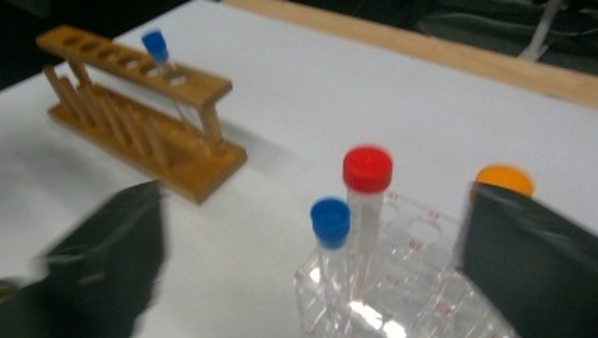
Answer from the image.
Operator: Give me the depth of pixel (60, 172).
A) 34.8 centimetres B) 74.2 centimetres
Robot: A)
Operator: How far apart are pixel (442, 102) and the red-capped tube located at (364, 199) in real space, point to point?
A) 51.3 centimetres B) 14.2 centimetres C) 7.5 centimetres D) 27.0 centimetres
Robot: D)
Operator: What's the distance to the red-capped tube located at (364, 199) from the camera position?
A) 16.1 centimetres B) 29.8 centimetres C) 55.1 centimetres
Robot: A)
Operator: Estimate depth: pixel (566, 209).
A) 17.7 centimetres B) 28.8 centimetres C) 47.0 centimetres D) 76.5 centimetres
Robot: B)
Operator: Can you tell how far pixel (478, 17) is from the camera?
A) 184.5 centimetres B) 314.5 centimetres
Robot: A)
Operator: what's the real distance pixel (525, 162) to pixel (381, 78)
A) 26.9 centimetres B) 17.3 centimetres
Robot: B)
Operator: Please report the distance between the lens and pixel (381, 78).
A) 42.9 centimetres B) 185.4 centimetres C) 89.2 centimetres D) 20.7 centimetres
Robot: A)
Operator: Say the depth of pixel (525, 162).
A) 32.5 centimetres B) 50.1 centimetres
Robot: A)
